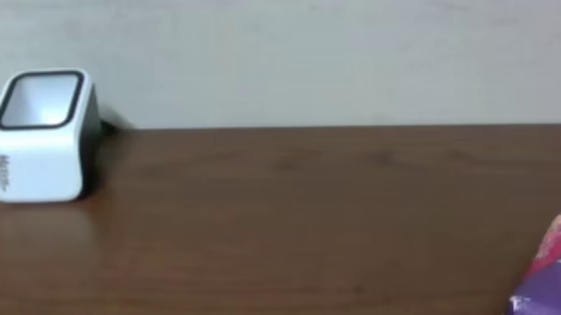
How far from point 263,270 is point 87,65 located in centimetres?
33.7

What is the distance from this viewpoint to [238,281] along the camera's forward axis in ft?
1.24

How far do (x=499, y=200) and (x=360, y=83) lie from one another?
0.646ft

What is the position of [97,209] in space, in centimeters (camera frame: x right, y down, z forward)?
(-16.0, 4.5, 46.6)

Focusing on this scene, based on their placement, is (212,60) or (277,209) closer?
(277,209)

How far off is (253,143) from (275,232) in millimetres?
171

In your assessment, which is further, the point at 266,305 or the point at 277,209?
the point at 277,209

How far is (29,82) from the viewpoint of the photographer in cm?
51.2

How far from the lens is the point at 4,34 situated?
579 mm

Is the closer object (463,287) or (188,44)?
(463,287)

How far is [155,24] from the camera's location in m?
0.57

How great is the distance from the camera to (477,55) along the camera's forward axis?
590mm

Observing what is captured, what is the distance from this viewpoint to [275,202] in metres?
0.47

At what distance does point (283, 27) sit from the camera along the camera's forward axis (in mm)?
576

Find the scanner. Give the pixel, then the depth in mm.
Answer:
[39, 134], 455 mm

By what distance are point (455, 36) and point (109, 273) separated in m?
0.41

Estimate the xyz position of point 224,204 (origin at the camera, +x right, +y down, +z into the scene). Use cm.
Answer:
(-4.9, 4.1, 47.1)

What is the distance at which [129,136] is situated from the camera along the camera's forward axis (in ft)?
2.00
